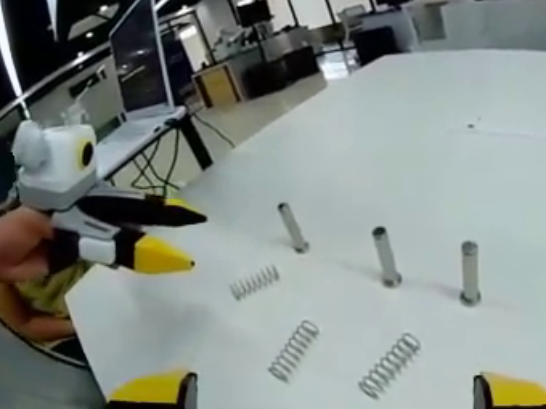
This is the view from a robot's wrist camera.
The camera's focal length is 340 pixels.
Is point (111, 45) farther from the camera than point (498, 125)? Yes
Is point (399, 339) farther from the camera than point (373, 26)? No
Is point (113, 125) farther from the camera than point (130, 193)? Yes
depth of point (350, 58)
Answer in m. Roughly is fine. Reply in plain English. The depth is 4.83 m.
